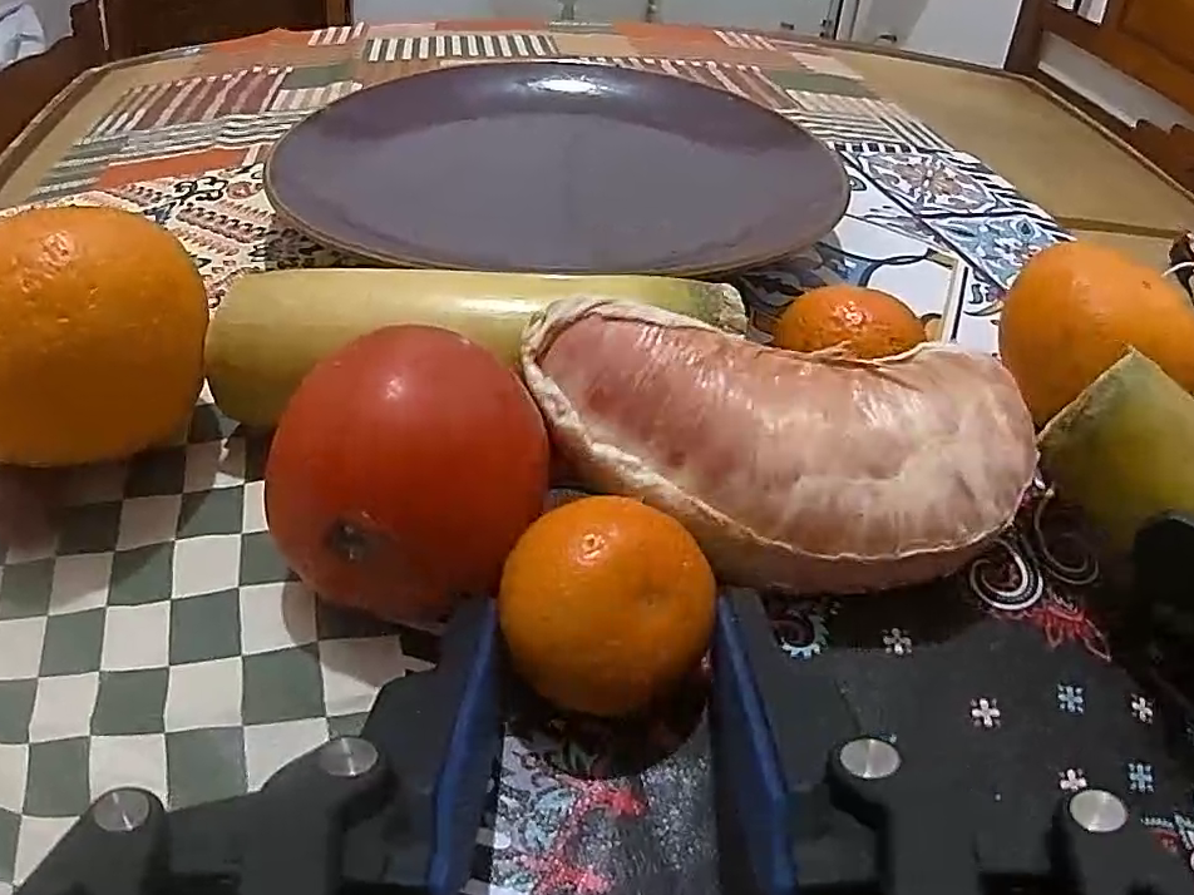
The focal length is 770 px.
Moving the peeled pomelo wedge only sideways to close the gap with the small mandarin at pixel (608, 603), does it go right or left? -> left
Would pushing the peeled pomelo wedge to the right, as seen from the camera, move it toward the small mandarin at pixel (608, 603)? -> no
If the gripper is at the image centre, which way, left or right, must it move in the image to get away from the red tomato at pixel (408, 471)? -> right
